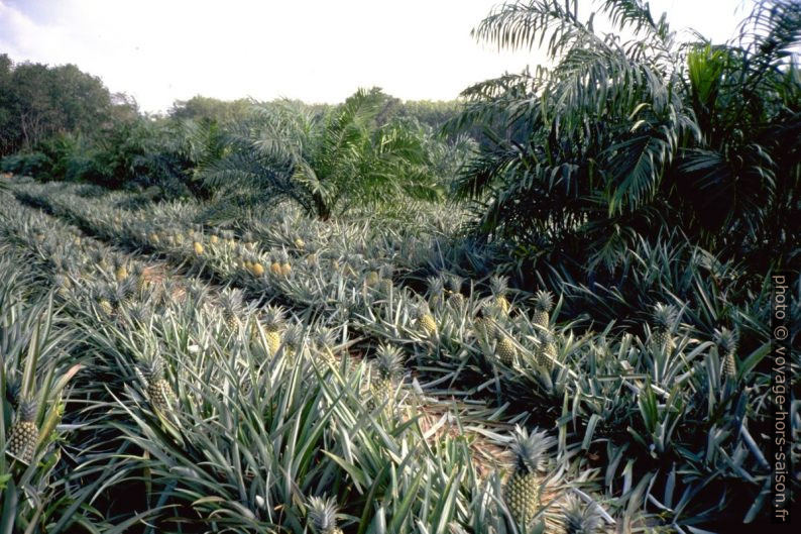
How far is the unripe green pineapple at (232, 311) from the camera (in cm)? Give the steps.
Endpoints: (235, 288), (231, 328)
Real size ≈ 25.6 cm
Apparent size = √((235 - 231)² + (328 - 288)²) = 40 px
Focal length ≈ 480 px
Depth = focal length · real size / apparent size = 480 · 25.6 / 40 = 307.2 cm
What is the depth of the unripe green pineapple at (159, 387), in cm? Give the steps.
Endpoints: (149, 361), (167, 410)
Real size ≈ 22.1 cm
Apparent size = √((167 - 149)² + (410 - 361)²) = 52 px
Depth = focal length · real size / apparent size = 480 · 22.1 / 52 = 204.0 cm
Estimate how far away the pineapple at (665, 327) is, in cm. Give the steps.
Endpoints: (667, 304), (667, 351)
Real size ≈ 25.5 cm
Apparent size = 351 - 304 = 47 px
Depth = focal length · real size / apparent size = 480 · 25.5 / 47 = 260.4 cm
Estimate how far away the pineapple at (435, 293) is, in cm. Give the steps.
Endpoints: (434, 276), (437, 305)
Real size ≈ 22.0 cm
Apparent size = √((437 - 434)² + (305 - 276)²) = 29 px
Depth = focal length · real size / apparent size = 480 · 22.0 / 29 = 364.1 cm
